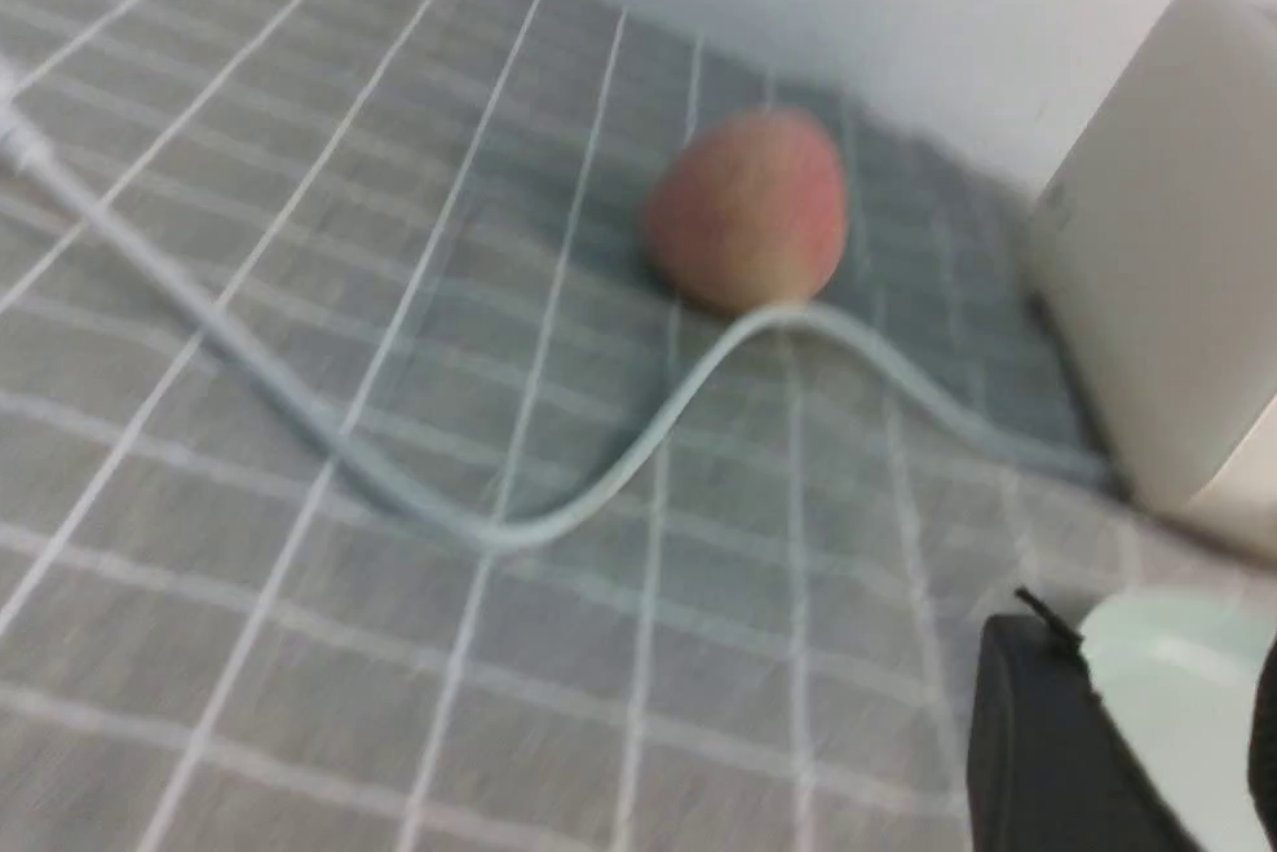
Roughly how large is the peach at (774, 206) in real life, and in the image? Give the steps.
Physical span ≈ 8.1 cm
Edges: (643, 232), (847, 192)
Span in pixels = sqrt((847 - 643)^2 + (232 - 192)^2) = 208 px
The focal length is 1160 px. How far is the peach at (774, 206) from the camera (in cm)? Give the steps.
Depth = focal length * physical span / span in pixels = 1160 * 8.1 / 208 = 45.2 cm
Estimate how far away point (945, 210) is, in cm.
65.8
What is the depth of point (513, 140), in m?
0.497
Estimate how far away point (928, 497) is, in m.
0.442
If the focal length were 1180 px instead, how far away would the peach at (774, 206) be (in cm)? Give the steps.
Depth = focal length * physical span / span in pixels = 1180 * 8.1 / 208 = 46.0 cm
